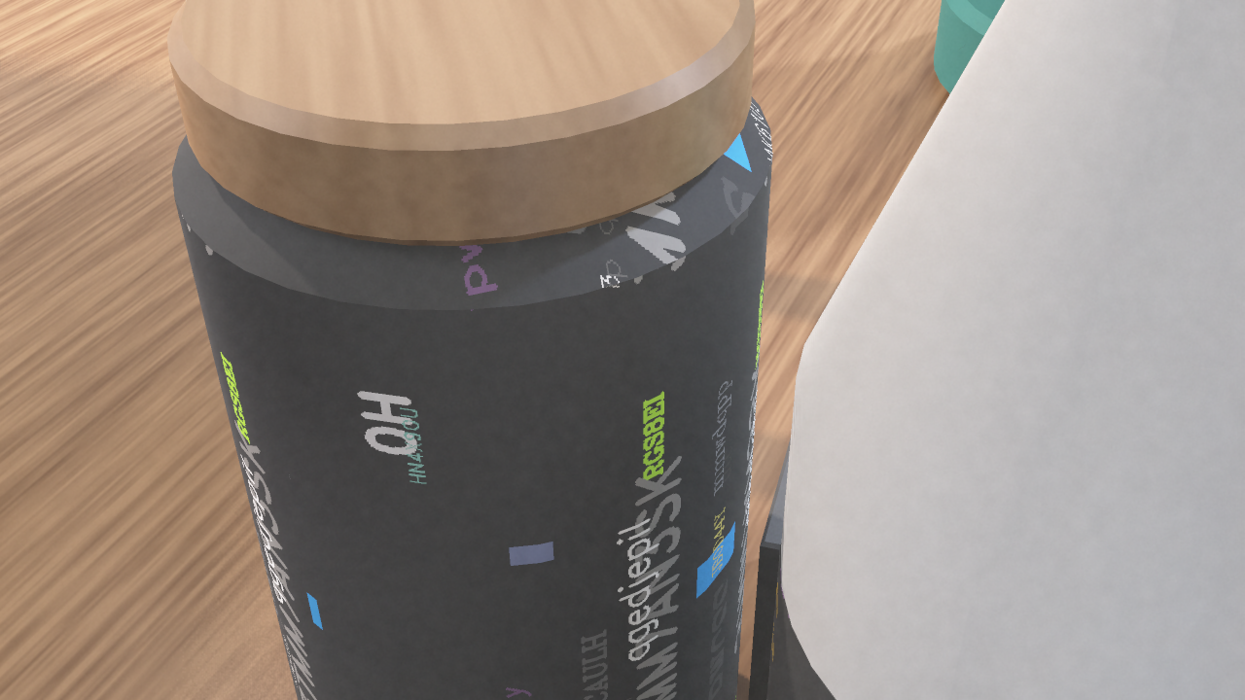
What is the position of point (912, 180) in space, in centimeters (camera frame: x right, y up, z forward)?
(2.4, 1.4, 11.2)

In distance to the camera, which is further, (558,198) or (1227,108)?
(558,198)

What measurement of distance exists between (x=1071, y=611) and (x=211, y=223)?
106mm

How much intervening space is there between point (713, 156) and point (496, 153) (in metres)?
0.030

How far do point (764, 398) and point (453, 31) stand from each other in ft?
0.650

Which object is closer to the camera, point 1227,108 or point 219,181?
point 1227,108

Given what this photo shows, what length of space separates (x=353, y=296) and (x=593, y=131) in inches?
1.27

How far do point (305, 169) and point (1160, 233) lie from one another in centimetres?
8.8

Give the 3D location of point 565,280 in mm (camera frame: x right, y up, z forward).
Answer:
(-6, 8, 149)

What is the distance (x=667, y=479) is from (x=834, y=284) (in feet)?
0.707

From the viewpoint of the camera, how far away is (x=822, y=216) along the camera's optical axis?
0.409 meters

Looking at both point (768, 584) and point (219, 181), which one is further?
point (768, 584)

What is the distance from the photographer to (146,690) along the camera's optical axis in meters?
0.270

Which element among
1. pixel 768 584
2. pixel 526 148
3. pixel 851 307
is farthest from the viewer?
pixel 768 584

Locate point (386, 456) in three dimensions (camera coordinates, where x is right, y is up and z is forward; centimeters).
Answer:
(-2.8, -1.3, 16.2)

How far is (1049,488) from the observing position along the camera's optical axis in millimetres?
99

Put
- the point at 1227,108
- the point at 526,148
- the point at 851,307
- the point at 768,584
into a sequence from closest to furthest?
1. the point at 1227,108
2. the point at 851,307
3. the point at 526,148
4. the point at 768,584

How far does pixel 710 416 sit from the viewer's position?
176mm

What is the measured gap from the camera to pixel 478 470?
0.162m

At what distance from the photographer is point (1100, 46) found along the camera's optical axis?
92 millimetres

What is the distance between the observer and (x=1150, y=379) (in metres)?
0.094

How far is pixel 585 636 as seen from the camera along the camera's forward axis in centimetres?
18.4

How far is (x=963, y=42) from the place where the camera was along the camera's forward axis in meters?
0.449
